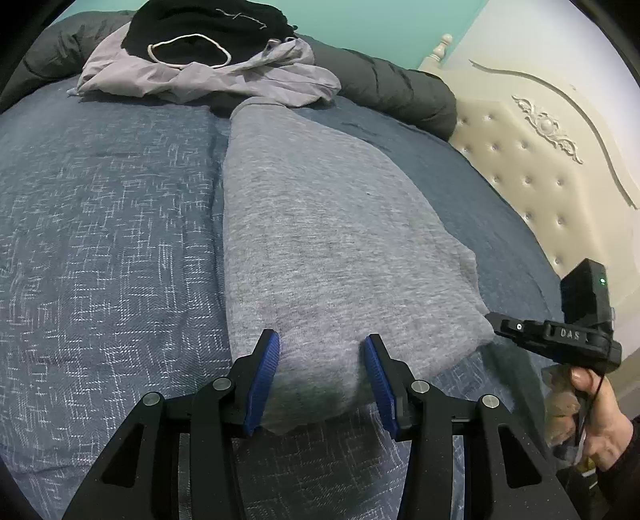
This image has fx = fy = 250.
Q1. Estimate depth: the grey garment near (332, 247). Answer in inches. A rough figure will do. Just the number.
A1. 6

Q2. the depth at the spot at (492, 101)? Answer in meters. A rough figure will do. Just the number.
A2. 0.62

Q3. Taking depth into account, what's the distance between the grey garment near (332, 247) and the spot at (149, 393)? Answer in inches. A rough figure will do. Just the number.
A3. 5

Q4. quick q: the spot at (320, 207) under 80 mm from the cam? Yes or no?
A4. No

